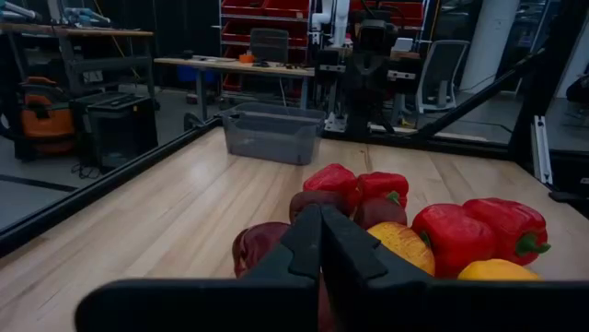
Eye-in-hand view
If this photo were mirrored by mistake, on which side of the bright red pepper @ (379,183) would the yellow pepper @ (490,270) appear, left or right? -> left
From the camera's spot, on which side of the yellow pepper @ (490,270) should I tell someone to look for the bright red pepper @ (379,183), left or right? -> left
If both were identical tools, which would look larger to this wrist camera, the yellow pepper @ (490,270) or the bright red pepper @ (379,183)? -> the yellow pepper
